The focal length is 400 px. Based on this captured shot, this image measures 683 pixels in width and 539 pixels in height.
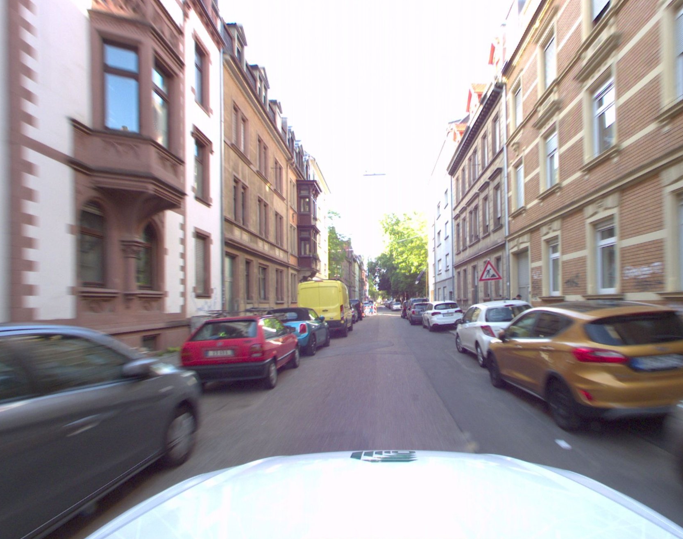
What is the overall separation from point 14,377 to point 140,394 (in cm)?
98

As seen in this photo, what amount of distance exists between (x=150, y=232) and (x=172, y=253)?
36.0 inches

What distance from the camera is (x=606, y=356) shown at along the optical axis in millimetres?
3985

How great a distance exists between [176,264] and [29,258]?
4.98 m

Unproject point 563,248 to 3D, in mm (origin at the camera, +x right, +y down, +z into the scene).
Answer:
(7146, -666, 12209)

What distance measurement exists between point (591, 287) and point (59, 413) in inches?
461

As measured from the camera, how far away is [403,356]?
1071 centimetres

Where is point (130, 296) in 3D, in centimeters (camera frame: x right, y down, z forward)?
(-494, 69, 995)

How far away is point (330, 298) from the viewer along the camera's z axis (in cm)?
1682

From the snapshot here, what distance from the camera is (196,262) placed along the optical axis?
14267mm

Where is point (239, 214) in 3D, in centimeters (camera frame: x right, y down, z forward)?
(-447, -237, 1860)

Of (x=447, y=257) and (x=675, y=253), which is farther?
(x=447, y=257)

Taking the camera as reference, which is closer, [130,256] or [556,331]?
[556,331]

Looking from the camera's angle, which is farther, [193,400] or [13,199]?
[13,199]

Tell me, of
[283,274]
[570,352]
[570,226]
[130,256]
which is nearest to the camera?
[570,352]

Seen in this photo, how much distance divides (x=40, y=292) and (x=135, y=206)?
2.94 metres

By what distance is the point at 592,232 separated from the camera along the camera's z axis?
10487mm

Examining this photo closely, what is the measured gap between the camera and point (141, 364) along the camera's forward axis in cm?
341

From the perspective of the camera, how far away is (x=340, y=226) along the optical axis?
56.8 meters

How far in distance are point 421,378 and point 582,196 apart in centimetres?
724

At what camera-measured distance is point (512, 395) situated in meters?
6.07

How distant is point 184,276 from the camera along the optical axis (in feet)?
43.6

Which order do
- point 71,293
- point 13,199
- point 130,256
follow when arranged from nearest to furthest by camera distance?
point 13,199 → point 71,293 → point 130,256
